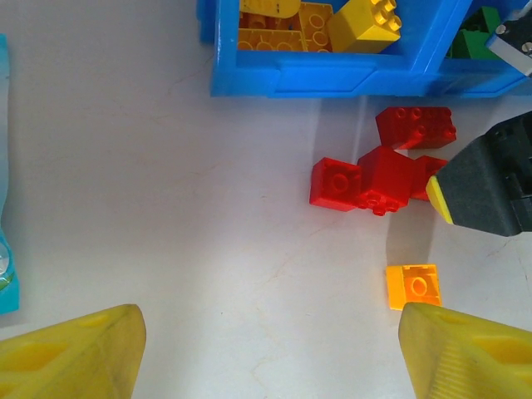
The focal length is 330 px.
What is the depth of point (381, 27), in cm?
22.4
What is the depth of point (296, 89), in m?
0.236
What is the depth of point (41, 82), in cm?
21.8
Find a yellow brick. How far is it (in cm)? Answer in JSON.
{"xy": [366, 25], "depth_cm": 22.5}
